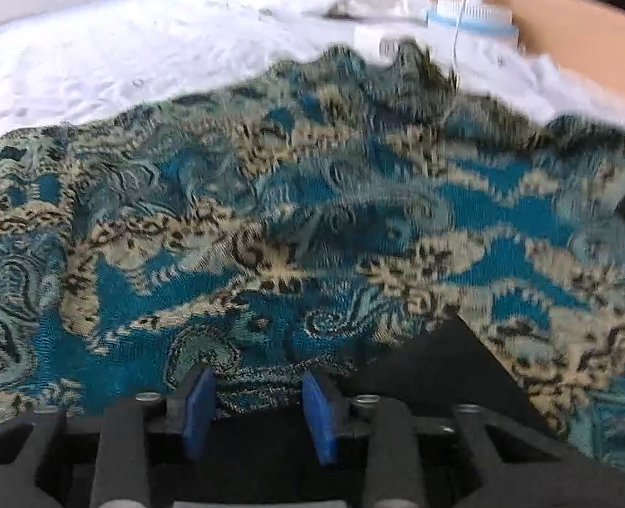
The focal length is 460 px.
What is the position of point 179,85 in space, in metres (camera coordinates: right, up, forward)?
(-0.124, 0.163, 0.419)

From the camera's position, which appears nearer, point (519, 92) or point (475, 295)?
point (475, 295)

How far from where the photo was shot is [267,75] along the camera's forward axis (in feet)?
1.312

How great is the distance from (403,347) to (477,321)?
0.121 feet

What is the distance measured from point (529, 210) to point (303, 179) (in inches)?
5.10

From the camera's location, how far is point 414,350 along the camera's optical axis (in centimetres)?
16.4

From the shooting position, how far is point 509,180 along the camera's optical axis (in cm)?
26.3

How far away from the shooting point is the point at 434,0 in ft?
2.284

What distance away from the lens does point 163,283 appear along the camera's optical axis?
0.649ft

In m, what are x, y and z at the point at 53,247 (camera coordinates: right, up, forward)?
(-0.136, 0.004, 0.221)

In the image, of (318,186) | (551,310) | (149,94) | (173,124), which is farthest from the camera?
(149,94)

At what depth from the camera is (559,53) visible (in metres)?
0.588

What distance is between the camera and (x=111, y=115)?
14.54 inches

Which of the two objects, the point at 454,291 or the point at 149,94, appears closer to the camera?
the point at 454,291

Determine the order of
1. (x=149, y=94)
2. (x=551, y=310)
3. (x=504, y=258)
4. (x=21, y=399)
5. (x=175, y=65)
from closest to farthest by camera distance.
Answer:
(x=21, y=399)
(x=551, y=310)
(x=504, y=258)
(x=149, y=94)
(x=175, y=65)

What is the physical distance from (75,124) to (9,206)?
0.128 m

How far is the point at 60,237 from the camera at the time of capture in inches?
8.97

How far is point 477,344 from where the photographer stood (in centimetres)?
16.3

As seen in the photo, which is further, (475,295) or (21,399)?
(475,295)

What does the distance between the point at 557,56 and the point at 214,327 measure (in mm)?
671

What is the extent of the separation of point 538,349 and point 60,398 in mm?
182

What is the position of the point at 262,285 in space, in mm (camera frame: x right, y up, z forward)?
(-20, -13, 191)

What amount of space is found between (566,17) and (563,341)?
1.996 feet
